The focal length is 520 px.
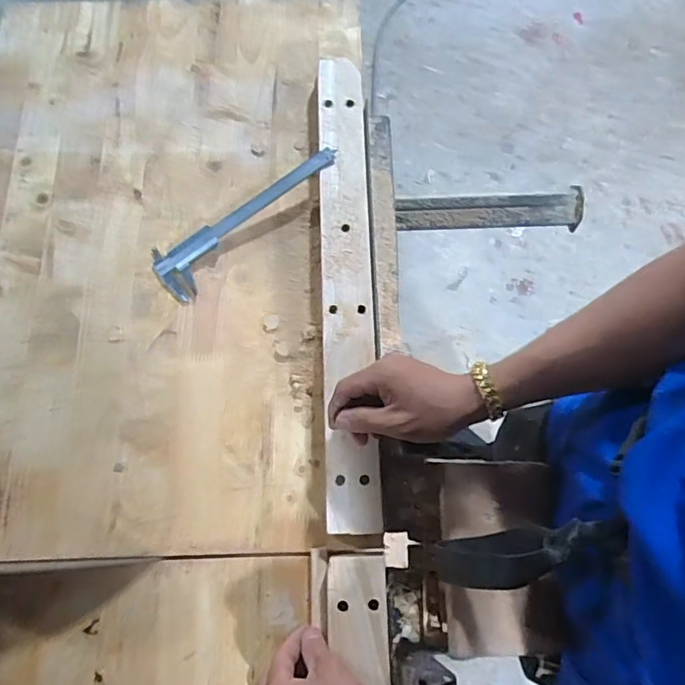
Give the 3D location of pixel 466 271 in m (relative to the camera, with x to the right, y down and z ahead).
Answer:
(0.325, -0.187, 1.358)

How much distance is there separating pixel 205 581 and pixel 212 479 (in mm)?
90

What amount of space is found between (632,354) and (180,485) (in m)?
0.404

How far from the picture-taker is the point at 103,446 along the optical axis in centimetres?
50.9

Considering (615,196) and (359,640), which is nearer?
(359,640)

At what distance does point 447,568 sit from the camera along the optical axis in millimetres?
367

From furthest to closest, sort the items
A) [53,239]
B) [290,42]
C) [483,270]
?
[483,270], [290,42], [53,239]

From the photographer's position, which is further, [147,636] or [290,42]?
[290,42]

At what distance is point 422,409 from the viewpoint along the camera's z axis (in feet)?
1.314

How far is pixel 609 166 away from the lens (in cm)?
142.1

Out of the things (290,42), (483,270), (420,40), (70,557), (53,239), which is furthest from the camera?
(420,40)

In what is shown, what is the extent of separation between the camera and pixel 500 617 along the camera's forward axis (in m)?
0.437

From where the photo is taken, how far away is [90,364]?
1.749 ft

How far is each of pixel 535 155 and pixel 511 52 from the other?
1.223 feet

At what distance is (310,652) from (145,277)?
40.0cm

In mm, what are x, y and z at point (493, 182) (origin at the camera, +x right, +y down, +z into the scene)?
(418, -441, 1426)

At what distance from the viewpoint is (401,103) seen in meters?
1.523

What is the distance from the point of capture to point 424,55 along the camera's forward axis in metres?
1.572

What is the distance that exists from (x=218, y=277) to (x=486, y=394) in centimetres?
31.5

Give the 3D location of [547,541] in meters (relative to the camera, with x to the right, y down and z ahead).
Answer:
(0.139, 0.135, 0.350)

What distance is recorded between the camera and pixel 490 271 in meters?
1.352

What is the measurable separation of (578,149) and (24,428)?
1485 millimetres
